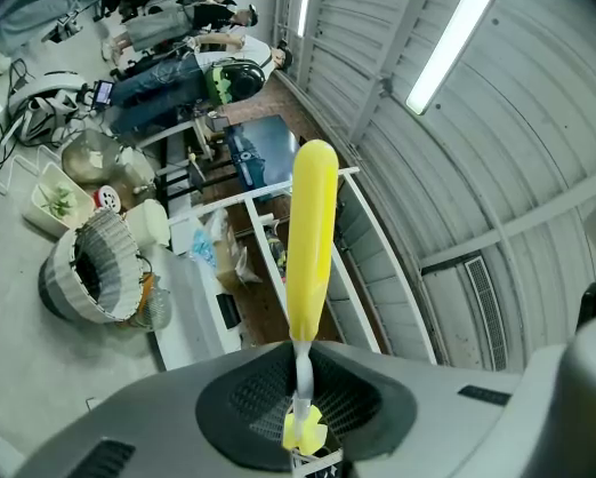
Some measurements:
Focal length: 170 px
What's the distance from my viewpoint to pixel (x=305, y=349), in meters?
That's 0.091 meters.

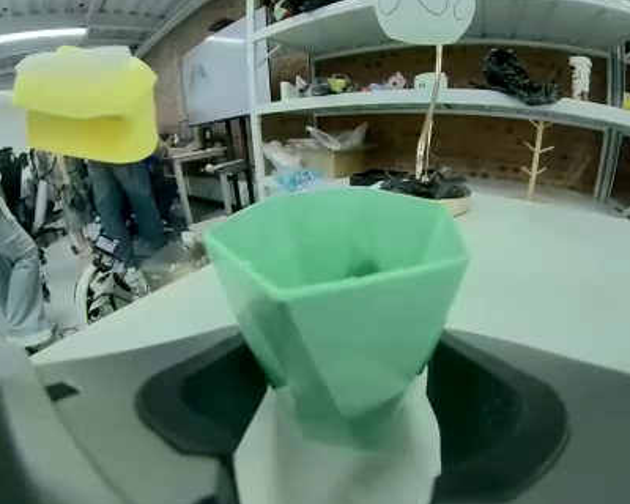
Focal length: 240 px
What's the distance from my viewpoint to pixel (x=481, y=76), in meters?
That's 0.938 meters.

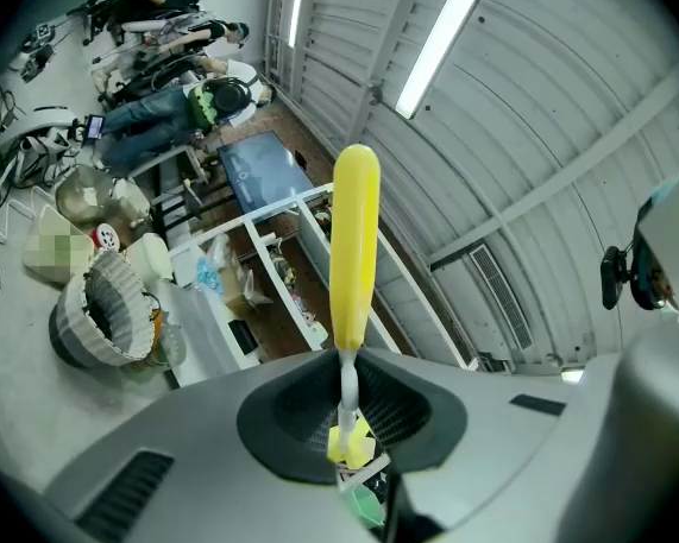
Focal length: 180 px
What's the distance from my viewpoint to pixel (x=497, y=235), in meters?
That's 1.430 meters.

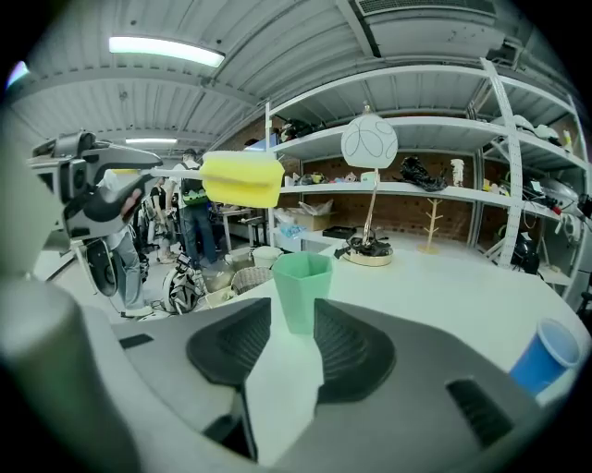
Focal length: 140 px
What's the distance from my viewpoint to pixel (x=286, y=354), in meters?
That's 0.135 meters.

